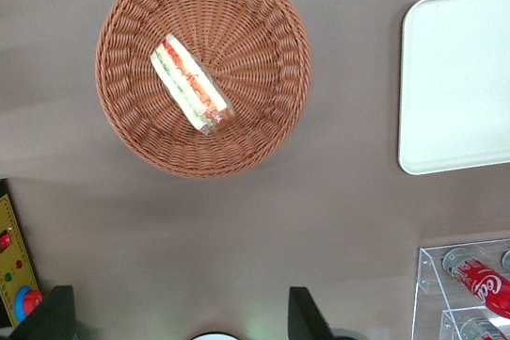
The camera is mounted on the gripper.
[INFO] end effector tip to the round reddish-brown wicker basket @ x=266, y=124 distance: 41.6 cm
[INFO] wrist cam up-down from the gripper axis to the sandwich @ x=190, y=85: up 11.5 cm
